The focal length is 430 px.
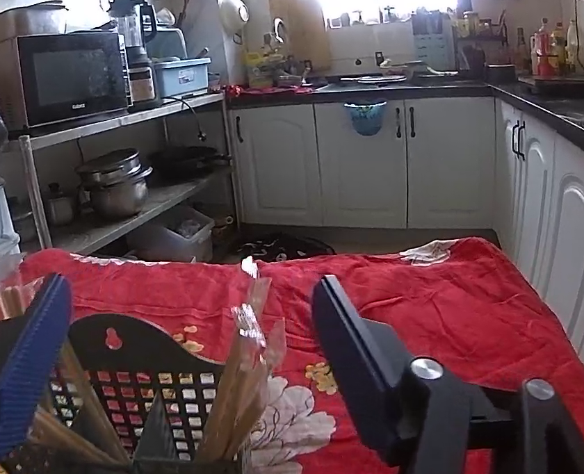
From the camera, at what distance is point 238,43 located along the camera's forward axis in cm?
224.3

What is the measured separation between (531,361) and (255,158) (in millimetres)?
1787

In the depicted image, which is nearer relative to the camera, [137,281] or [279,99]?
[137,281]

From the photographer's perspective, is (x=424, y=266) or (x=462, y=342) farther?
(x=424, y=266)

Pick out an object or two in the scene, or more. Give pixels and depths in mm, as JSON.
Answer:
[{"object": "holder", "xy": [140, 441], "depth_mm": 226}]

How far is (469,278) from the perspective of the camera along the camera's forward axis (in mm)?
542

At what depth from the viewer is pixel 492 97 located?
1615mm

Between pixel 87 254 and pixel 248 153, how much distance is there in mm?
1069

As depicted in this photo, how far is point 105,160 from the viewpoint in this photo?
1.384 metres

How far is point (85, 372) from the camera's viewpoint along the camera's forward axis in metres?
0.270

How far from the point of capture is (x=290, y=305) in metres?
0.540

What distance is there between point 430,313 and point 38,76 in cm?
107.9

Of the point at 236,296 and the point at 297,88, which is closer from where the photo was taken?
the point at 236,296

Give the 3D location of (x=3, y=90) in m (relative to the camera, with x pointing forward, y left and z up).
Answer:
(0.911, 0.772, 0.387)

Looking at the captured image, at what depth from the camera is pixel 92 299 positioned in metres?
0.573

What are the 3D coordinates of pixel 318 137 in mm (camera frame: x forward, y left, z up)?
(1903, -128, 442)

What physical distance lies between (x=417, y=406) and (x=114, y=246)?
4.874 feet

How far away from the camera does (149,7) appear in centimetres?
138.0
